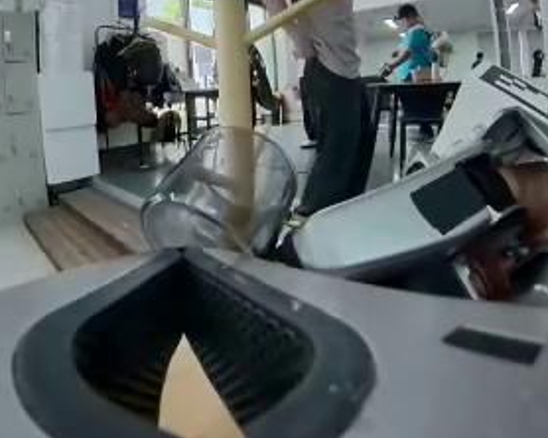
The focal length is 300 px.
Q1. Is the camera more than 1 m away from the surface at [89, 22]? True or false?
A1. True

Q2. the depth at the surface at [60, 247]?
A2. It's roughly 1.7 m from the lens.

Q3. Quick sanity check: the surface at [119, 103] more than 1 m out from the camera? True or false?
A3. True

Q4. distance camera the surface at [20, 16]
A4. It's about 1.4 m away.

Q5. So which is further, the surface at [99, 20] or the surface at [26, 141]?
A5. The surface at [99, 20], it's more distant.

